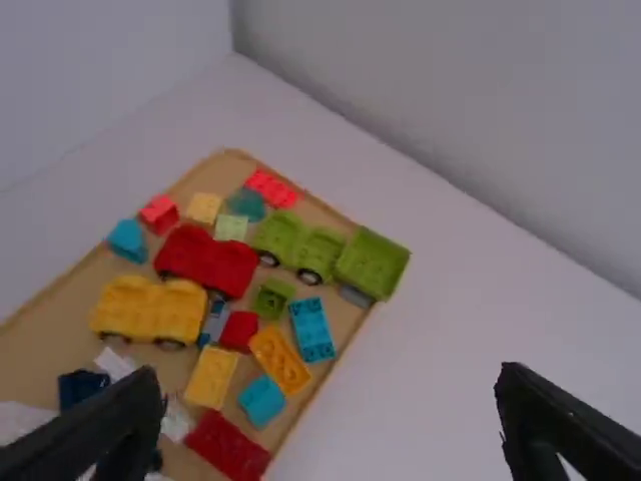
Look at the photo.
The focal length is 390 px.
TCP to the glossy red block seen at (216, 440) along tool axis = 0.144 m.
the glossy red block seen at (216, 440) sideways correction = Left by 0.092 m.
the glossy red block seen at (216, 440) vertical misalignment, end effector frame = Down by 0.210 m.
